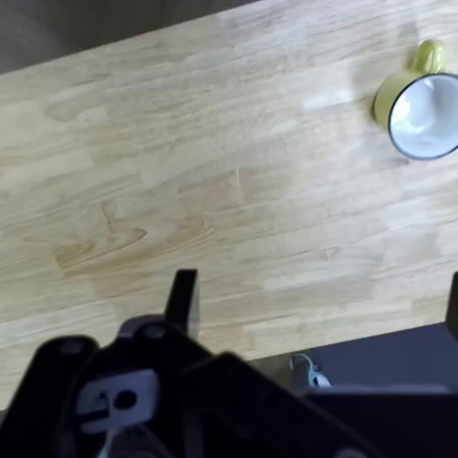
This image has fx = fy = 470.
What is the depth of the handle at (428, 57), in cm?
51.4
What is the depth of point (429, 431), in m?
0.086
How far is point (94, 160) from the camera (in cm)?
61.9
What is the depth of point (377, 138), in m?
0.605
